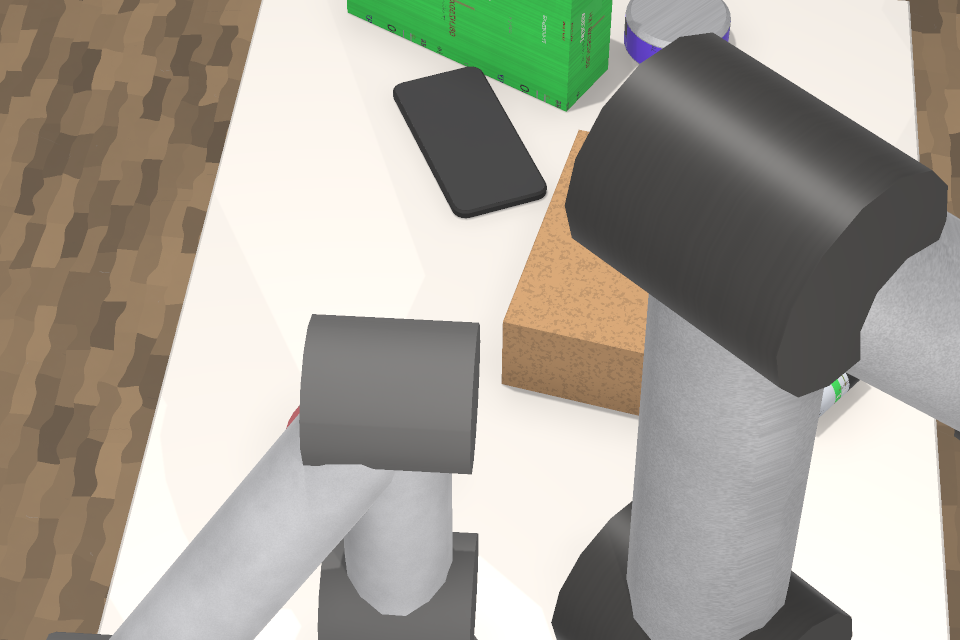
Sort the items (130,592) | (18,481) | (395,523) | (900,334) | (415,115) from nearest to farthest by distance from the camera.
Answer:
(900,334) < (395,523) < (130,592) < (415,115) < (18,481)

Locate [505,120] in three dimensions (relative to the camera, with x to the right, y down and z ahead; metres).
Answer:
(0.020, -0.156, 1.655)

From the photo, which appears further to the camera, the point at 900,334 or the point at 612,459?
the point at 612,459

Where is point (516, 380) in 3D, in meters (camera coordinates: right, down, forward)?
(0.025, 0.042, 1.475)

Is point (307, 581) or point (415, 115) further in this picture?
point (415, 115)

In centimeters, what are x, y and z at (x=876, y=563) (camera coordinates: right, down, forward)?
(25.9, 15.9, 138.2)

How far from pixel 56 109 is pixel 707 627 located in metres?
1.82

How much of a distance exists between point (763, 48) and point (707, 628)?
0.77m

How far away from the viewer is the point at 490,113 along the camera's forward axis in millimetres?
1661

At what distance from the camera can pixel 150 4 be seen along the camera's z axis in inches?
112.20

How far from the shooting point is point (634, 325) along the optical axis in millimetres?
1432

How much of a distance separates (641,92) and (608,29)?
0.81 m

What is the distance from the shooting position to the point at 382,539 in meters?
1.14

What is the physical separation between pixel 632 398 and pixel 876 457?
17.1cm

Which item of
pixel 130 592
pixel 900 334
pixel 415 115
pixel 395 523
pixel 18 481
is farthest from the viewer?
pixel 18 481

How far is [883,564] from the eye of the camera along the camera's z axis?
1381 mm

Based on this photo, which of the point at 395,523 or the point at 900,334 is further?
the point at 395,523

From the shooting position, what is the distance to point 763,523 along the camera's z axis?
3.289 ft

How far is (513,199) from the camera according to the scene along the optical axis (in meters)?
1.60

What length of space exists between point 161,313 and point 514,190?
0.96m

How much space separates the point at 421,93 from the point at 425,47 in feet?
0.21

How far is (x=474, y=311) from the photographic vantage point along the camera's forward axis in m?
1.53

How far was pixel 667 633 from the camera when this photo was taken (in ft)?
3.54
